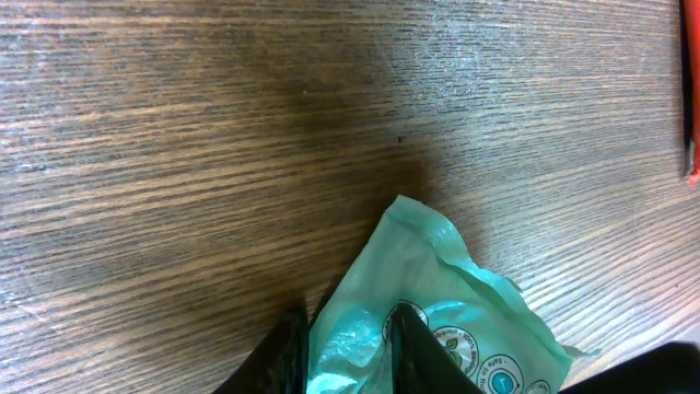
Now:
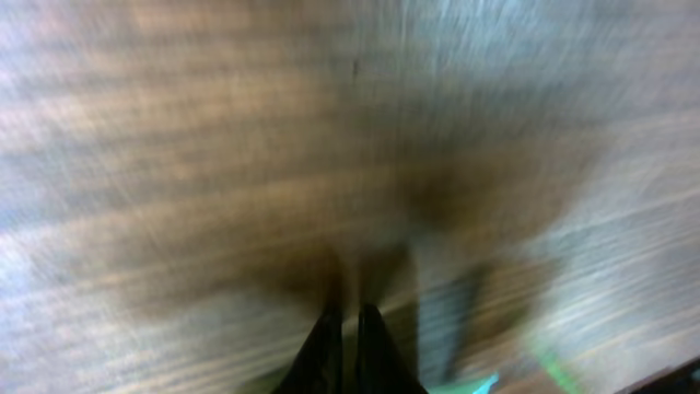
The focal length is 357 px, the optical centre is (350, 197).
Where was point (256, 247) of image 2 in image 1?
[328, 275]
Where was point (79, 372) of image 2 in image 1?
out of view
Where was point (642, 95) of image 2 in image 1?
[580, 148]
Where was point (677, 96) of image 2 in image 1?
[602, 148]
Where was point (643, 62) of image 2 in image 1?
[576, 126]
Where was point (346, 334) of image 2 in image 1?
on the gripper
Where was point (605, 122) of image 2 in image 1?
[559, 167]
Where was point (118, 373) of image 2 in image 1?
out of view
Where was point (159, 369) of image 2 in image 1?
out of view
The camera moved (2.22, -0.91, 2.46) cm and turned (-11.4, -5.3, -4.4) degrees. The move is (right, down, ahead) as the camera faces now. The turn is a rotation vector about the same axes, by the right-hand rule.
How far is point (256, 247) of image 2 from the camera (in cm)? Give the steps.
In image 1: (328, 275)
Lens distortion: small
Without the rotation = (328, 275) rotated by (11.4, 5.3, 4.4) degrees = (358, 202)
Disparity in x = 358 - 256 = 102 px
Pixels from centre = 358 - 350 = 8 px
Depth = (focal length × move right - pixels from centre × move ahead) / disparity = (357 × 2.22 - 8 × 2.46) / 102 = (792.54 - 19.68) / 102 = 772.86 / 102 = 7.6 cm
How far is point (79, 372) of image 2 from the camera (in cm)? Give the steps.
In image 1: out of view, so can't triangulate
Depth by eye ≈ 7.6 cm
